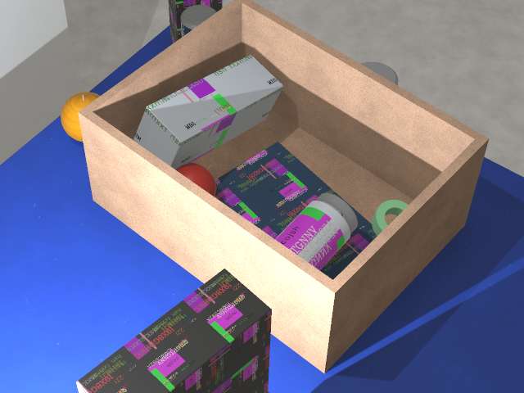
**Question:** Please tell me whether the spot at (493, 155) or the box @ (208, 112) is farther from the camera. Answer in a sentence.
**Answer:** Of the two, the spot at (493, 155) and the box @ (208, 112), the farther is the spot at (493, 155).

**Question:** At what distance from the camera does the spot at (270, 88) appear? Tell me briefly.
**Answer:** The spot at (270, 88) is at a depth of 1.38 m.

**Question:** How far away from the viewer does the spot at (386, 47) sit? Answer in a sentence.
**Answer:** The estimated depth of the spot at (386, 47) from the camera is 2.51 m.

